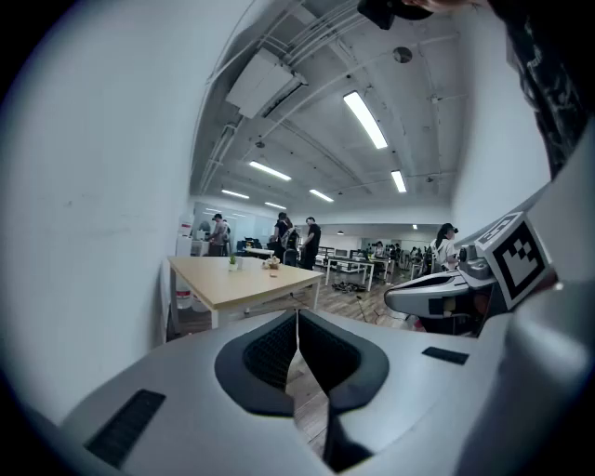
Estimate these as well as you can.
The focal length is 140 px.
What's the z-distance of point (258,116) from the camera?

approximately 7.9 feet

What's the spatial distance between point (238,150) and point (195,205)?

approximately 8.8 feet

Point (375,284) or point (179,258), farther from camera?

point (375,284)

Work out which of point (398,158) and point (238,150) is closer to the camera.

point (398,158)

